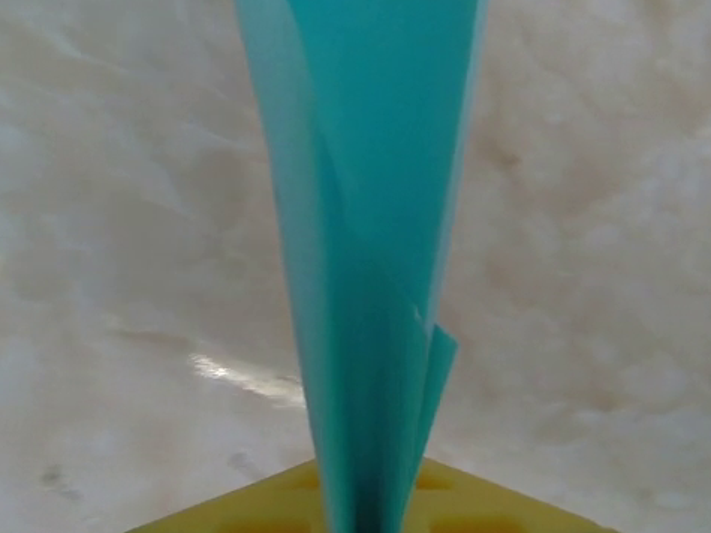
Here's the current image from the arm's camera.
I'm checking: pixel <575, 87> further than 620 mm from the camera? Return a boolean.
False

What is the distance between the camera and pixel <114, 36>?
170 mm

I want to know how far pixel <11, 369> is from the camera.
159 mm

